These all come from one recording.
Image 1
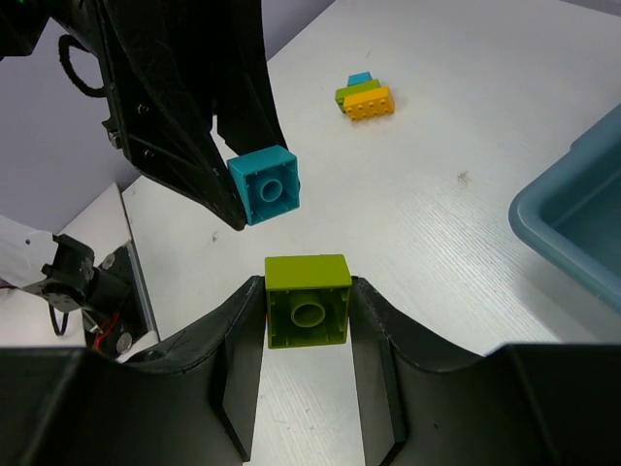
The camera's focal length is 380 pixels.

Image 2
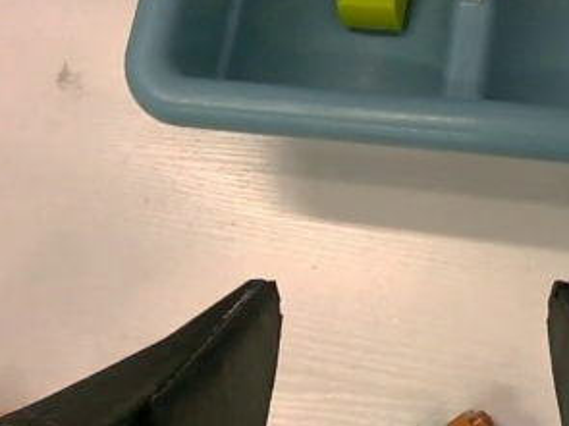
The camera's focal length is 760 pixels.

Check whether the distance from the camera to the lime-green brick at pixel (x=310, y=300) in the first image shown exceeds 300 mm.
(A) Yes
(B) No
(B)
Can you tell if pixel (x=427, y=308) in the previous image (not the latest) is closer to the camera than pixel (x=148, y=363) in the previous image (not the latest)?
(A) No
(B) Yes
(A)
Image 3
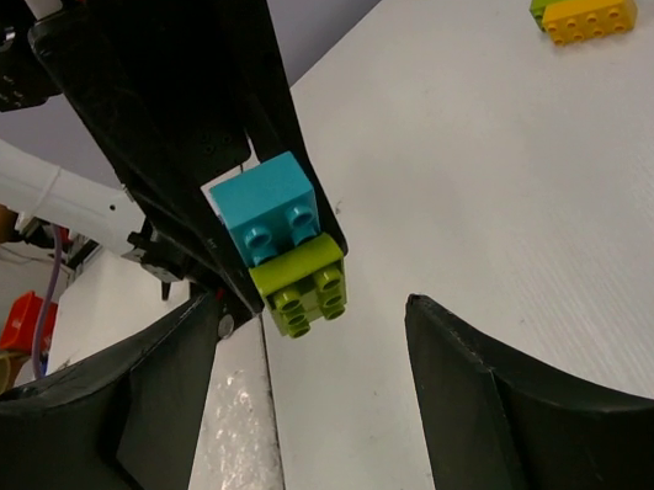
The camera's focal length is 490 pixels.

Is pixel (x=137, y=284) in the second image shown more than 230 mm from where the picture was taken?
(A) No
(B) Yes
(B)
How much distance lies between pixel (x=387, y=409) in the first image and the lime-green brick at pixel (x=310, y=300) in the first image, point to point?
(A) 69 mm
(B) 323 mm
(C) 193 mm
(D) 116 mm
(A)
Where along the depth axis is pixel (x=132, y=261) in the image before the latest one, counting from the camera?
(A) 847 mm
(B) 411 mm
(B)
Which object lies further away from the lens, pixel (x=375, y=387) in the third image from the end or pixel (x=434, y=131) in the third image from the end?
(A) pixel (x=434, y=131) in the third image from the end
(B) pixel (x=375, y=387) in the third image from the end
(A)
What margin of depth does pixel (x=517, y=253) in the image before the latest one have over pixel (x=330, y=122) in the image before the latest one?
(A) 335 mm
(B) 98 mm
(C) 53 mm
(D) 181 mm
(C)
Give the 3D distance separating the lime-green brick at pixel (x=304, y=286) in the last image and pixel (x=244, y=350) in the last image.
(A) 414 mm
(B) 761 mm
(A)
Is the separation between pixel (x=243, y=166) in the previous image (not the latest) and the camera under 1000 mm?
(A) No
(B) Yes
(B)
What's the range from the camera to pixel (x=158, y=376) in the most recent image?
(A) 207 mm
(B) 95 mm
(B)
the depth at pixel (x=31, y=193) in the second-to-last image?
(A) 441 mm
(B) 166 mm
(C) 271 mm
(A)
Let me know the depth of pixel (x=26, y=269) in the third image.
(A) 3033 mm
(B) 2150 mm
(A)
